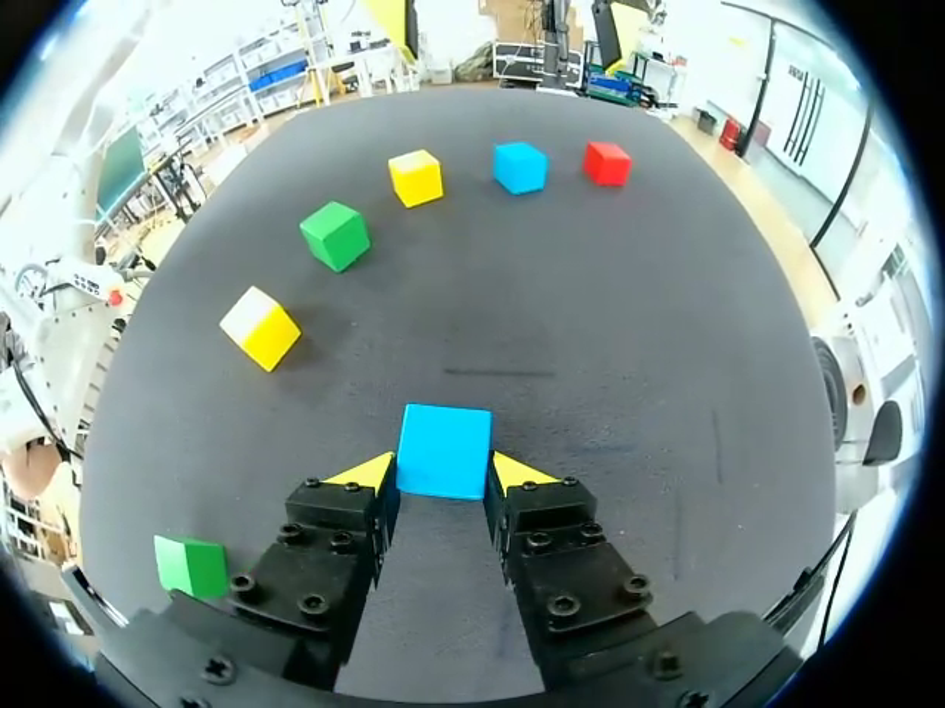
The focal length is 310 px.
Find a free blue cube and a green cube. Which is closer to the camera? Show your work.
Free blue cube: at (445, 441), depth ~ 10.0 cm
Green cube: at (335, 229), depth ~ 16.6 cm
Comparison: 10.0 < 16.6
Closer to the camera: free blue cube
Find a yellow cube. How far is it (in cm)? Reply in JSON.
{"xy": [257, 323], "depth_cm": 13.5}
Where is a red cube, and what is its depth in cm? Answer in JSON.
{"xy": [609, 162], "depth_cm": 20.5}
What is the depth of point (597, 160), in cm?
21.2
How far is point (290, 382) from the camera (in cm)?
15.2
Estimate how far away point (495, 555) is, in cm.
10.7
